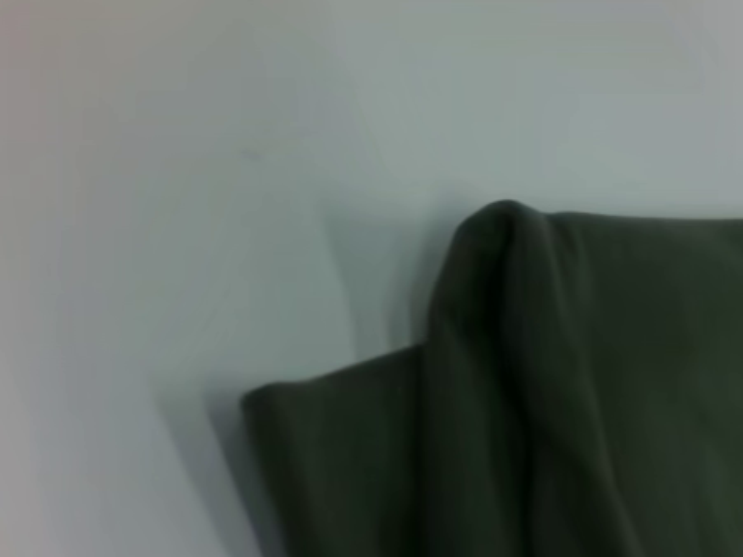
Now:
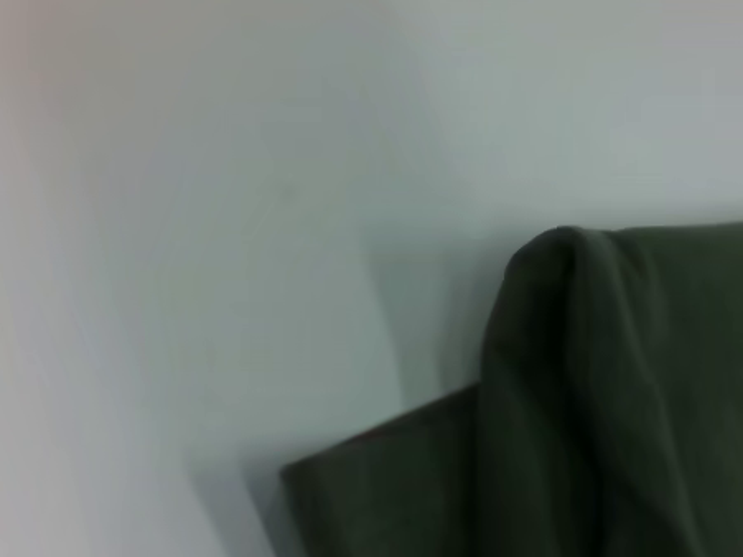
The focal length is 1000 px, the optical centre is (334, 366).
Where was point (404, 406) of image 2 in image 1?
[356, 357]
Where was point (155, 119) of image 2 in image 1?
[131, 74]
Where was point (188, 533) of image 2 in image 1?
[153, 452]
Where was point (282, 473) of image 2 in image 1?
[243, 401]
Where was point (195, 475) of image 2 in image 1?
[160, 400]
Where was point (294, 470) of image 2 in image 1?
[254, 398]
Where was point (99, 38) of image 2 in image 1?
out of view
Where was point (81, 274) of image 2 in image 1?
[58, 207]
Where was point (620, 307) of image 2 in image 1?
[554, 276]
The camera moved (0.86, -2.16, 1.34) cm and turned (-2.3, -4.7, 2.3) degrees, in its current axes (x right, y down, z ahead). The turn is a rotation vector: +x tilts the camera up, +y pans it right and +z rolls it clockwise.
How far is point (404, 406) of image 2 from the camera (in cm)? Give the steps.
Same point in image 1: (356, 357)
Lens distortion: small
Without the rotation = (356, 357) rotated by (2.3, 4.7, -2.3) degrees = (437, 314)
Disparity in y = 314 - 406 = -92 px
Pixels from centre = 314 - 366 = -52 px
Depth = (focal length × move down - pixels from centre × move ahead) / disparity = (1000 × (-2.16) - (-52) × 1.34) / (-92) = (-2160 - (-69.68)) / (-92) = -2090.32 / (-92) = 22.7 cm
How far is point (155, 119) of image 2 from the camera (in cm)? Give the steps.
Same point in image 1: (131, 74)
Lens distortion: small
Without the rotation = (131, 74) rotated by (2.3, 4.7, -2.3) degrees = (201, 41)
Disparity in y = 41 - 119 = -78 px
Pixels from centre = 41 - 366 = -325 px
Depth = (focal length × move down - pixels from centre × move ahead) / disparity = (1000 × (-2.16) - (-325) × 1.34) / (-78) = (-2160 - (-435.5)) / (-78) = -1724.5 / (-78) = 22.1 cm
